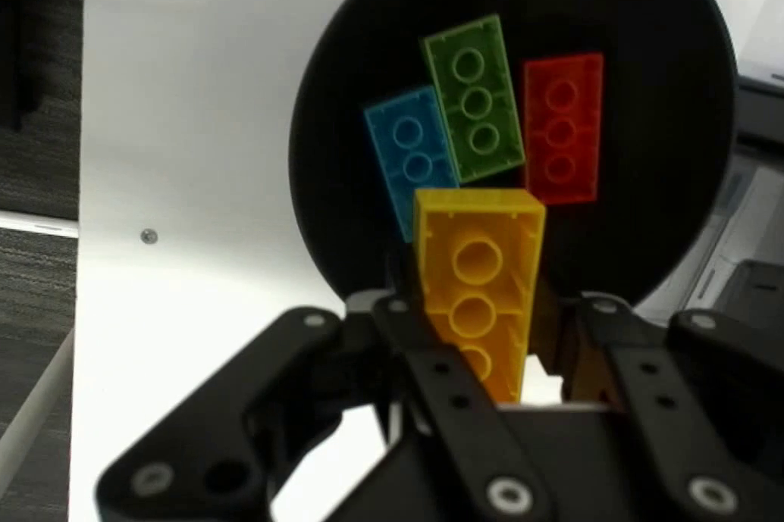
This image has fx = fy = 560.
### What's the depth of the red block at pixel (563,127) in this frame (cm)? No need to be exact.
23cm

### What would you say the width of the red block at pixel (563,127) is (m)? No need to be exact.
0.03m

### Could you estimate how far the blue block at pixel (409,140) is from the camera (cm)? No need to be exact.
23cm

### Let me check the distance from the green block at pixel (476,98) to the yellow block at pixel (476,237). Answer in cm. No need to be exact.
10cm

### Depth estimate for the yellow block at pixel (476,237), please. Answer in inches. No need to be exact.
6in

